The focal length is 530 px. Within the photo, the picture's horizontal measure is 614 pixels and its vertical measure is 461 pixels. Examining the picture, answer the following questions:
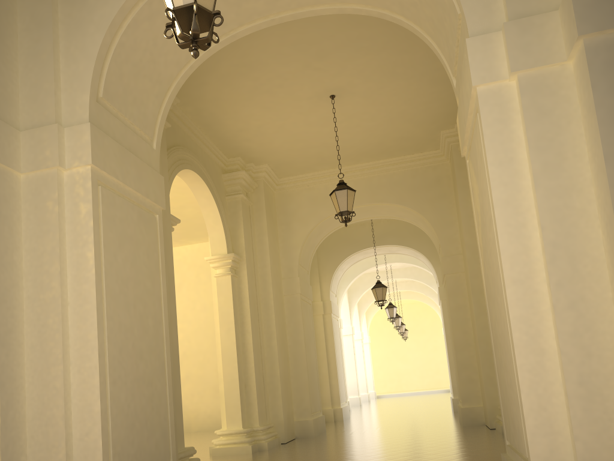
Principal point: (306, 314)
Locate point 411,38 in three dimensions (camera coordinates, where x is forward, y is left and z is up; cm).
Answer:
(841, -168, 441)

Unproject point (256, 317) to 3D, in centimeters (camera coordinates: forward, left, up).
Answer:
(1214, 116, -7)

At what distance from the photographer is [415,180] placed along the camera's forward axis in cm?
1296

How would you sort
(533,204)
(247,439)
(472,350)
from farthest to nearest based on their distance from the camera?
(472,350) → (247,439) → (533,204)

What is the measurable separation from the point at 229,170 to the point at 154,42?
6434 mm

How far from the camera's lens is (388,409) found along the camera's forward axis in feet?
69.6

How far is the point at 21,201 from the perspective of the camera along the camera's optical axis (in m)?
5.10

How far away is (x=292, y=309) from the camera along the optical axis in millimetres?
13315

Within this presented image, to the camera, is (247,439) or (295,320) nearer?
(247,439)

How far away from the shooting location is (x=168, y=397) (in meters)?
6.05

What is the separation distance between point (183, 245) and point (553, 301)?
16.6m

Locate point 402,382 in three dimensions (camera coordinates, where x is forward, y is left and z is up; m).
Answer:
(38.58, -6.98, -5.01)

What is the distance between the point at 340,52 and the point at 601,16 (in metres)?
5.54

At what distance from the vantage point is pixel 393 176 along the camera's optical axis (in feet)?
43.0

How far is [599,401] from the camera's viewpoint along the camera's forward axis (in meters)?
3.78

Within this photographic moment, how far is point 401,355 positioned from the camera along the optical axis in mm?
38794

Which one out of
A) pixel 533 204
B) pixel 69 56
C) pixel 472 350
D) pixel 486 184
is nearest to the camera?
pixel 533 204

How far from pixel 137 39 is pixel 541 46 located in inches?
158

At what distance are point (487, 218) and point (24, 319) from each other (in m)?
4.35

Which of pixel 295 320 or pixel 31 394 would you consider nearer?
pixel 31 394

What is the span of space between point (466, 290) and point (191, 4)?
1041 cm

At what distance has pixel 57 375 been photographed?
481cm

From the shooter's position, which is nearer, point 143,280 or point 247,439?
point 143,280
